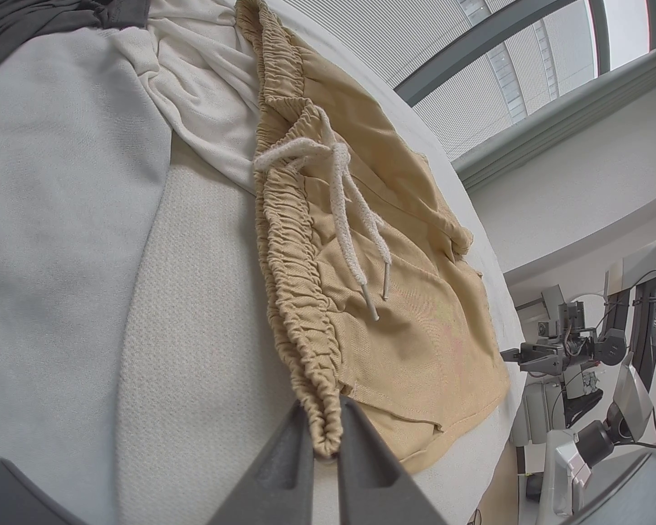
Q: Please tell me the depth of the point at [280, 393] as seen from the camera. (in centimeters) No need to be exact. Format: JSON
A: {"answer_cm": 9}
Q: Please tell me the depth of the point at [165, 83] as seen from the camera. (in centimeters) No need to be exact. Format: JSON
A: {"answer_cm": 9}
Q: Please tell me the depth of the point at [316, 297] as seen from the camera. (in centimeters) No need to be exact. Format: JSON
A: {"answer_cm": 10}
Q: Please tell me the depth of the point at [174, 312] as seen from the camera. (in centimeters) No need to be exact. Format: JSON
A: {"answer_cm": 8}
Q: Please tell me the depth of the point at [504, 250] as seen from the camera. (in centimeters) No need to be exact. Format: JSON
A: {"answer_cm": 168}
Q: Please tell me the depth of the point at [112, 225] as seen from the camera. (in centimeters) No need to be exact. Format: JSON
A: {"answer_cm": 7}
